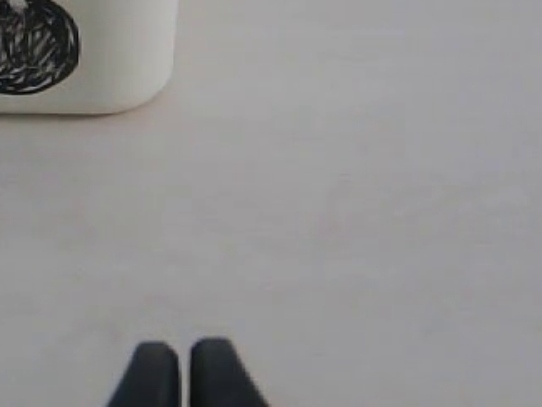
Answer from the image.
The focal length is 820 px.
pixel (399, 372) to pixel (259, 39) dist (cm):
28.9
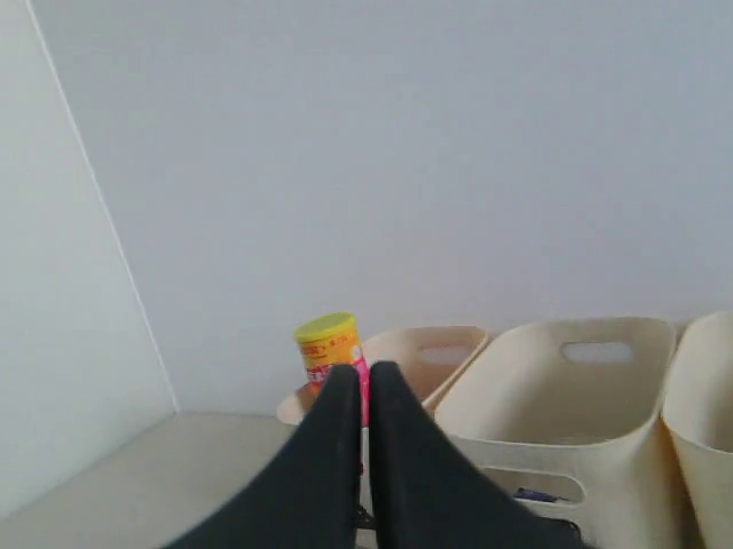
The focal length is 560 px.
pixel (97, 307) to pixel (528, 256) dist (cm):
72.0
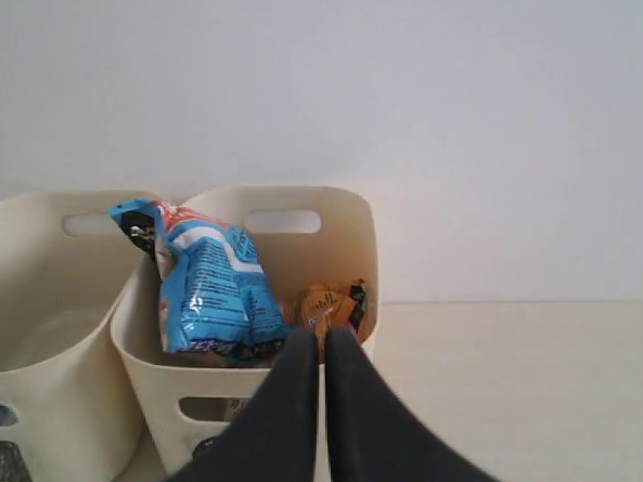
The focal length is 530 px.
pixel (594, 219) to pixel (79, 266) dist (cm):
52.6
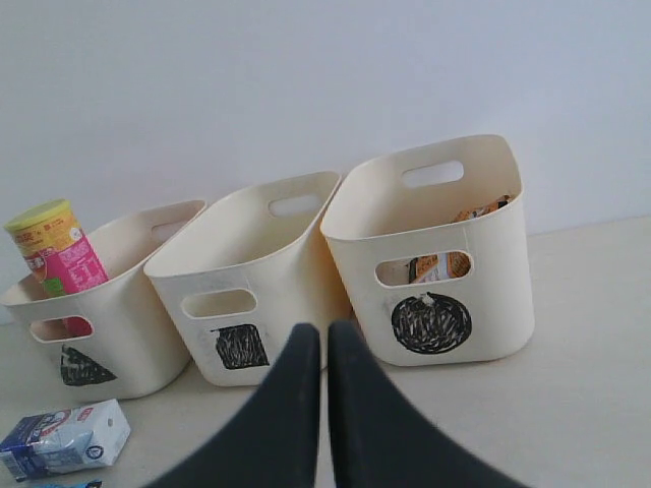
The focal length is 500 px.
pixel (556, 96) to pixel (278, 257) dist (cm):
36.5
